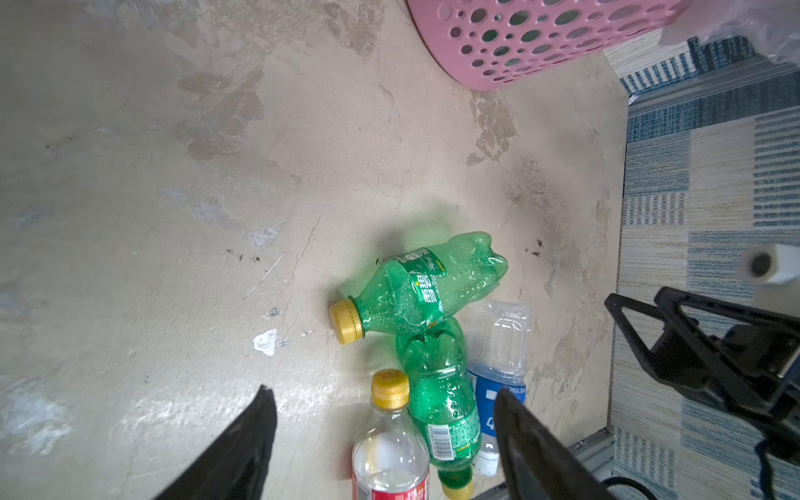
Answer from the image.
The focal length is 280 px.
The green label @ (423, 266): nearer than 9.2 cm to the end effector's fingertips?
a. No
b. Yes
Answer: a
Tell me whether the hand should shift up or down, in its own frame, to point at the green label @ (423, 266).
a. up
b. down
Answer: b
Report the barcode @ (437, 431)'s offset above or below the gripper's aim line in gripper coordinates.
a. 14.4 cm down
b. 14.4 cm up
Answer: a
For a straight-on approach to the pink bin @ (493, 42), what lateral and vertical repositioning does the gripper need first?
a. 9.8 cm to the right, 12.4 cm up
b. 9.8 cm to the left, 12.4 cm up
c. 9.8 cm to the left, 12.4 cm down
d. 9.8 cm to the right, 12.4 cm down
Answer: a
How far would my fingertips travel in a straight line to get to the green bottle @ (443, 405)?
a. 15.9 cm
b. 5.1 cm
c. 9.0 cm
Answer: a
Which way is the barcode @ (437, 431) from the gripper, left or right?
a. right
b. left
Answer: a
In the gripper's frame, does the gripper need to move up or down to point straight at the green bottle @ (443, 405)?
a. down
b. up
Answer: a
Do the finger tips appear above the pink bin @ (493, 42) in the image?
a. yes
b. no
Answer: b
